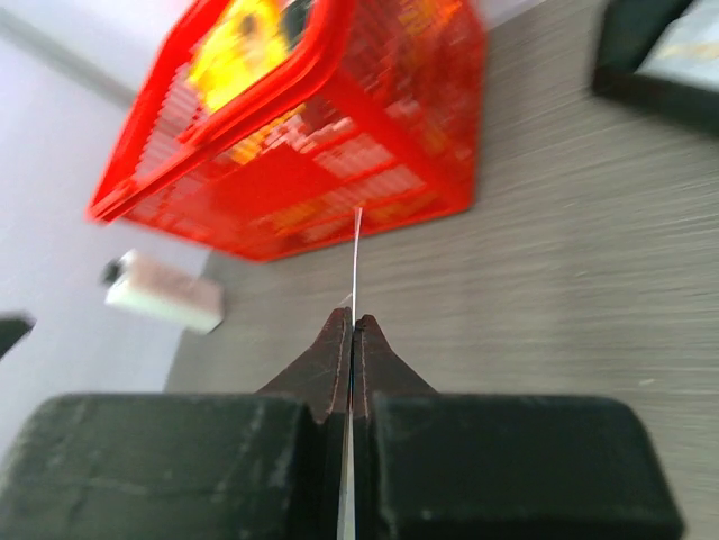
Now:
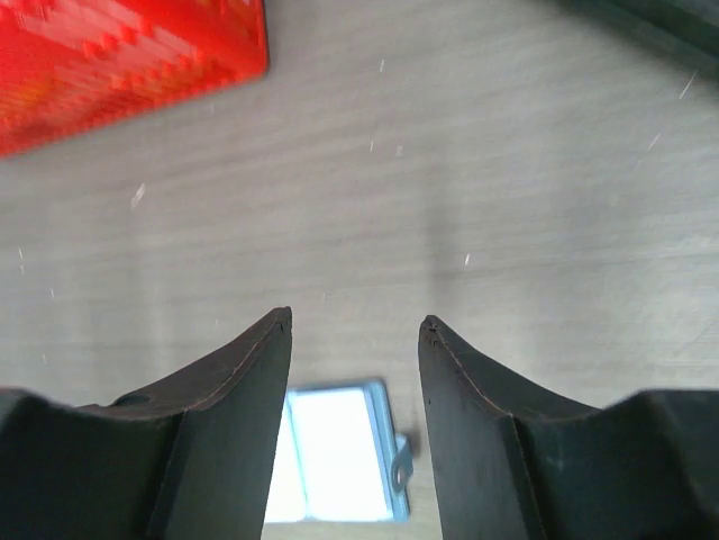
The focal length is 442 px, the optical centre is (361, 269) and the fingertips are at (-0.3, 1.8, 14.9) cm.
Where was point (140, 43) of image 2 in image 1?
[385, 177]
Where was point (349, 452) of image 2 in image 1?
out of view
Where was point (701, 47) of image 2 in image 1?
out of view
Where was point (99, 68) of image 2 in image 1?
[352, 194]
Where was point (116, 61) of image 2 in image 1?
[365, 190]
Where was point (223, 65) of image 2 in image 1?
[438, 199]
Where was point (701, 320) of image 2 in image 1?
out of view
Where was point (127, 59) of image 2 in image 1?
[373, 188]
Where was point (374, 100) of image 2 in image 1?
[560, 231]
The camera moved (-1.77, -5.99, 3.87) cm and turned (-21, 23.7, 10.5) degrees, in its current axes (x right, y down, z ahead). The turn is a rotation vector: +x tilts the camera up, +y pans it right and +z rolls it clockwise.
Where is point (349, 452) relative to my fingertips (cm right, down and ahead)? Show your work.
Match in image 1: out of view, so can't triangulate
Depth ≈ 32.6 cm
Right of the camera = (x - centre x) × depth / focal length = (349 - 361) × 32.6 / 442 = -0.9 cm
Down from the camera = (y - centre y) × depth / focal length = (452 - 269) × 32.6 / 442 = 13.5 cm
Offset = (right, down, depth) - fingertips = (-0.9, 13.5, 32.6) - (-0.3, 1.8, 14.9) = (-0.6, 11.7, 17.7) cm
Between the fingers? no
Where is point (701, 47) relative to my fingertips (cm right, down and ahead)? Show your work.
Match in image 1: out of view, so can't triangulate
Depth ≈ 22.0 cm
Right of the camera ≈ 17.2 cm
Down from the camera ≈ -11.2 cm
Offset = (right, down, depth) - fingertips = (17.2, -11.2, 22.0) - (-0.3, 1.8, 14.9) = (17.5, -13.0, 7.1) cm
Between the fingers? no
